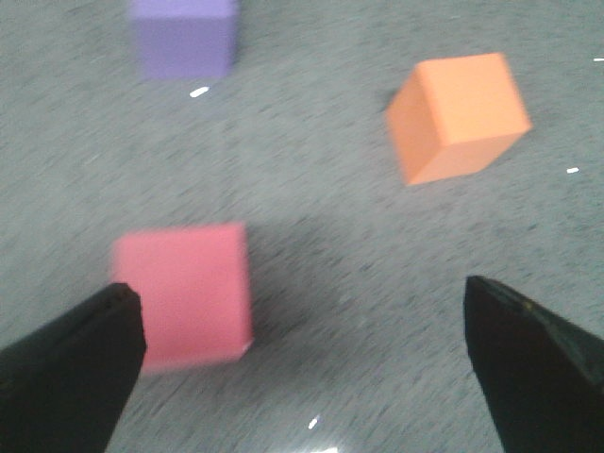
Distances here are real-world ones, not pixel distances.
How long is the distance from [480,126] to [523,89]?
0.420 feet

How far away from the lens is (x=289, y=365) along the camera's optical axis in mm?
274

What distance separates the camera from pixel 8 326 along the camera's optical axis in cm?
25.7

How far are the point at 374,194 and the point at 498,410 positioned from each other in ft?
0.792

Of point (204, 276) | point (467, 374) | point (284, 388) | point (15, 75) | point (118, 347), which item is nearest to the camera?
point (118, 347)

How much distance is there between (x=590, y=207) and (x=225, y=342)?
291 mm

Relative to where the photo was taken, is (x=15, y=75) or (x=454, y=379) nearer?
(x=454, y=379)

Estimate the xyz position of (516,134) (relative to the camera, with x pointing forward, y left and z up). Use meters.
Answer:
(0.293, -0.135, 0.045)

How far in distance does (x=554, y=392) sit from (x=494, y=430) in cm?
23.3

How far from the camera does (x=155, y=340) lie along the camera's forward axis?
0.693 ft

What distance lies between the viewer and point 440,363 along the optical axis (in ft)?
0.949

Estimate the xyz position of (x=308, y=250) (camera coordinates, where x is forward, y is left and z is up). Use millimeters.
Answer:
(301, -3, -29)

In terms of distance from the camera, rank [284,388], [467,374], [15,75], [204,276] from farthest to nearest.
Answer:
[15,75] > [467,374] > [284,388] > [204,276]

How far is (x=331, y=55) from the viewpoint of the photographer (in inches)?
14.28

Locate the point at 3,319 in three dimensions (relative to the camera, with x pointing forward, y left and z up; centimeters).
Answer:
(25.8, 16.6, -6.3)

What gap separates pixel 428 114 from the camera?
29.1cm

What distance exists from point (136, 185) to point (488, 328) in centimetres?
25.4

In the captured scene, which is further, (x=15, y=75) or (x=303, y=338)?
(x=15, y=75)

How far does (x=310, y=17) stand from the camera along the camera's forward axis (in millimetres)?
373

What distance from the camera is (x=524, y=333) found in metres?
0.079

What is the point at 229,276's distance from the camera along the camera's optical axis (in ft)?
0.743

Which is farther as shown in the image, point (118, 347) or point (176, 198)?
point (176, 198)

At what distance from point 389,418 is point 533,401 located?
217mm
